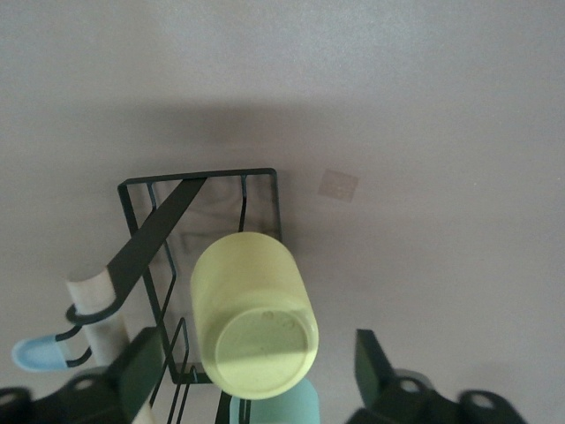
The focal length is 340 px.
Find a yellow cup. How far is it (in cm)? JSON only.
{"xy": [252, 318], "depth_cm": 15.9}
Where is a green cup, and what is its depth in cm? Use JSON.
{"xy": [275, 409], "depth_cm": 24.7}
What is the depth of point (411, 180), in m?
0.29
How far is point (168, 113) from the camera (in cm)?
26.7
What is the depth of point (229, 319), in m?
0.16
